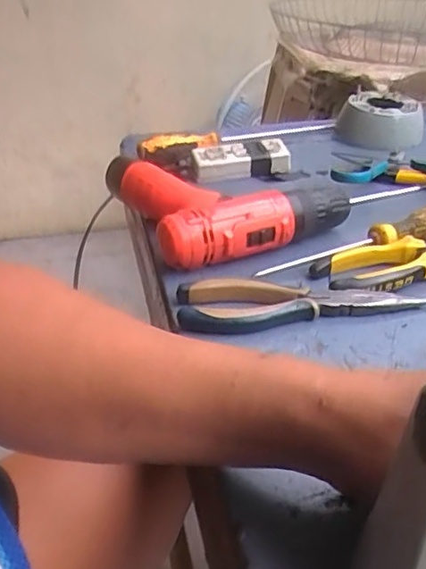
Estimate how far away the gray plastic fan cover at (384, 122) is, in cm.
76.9
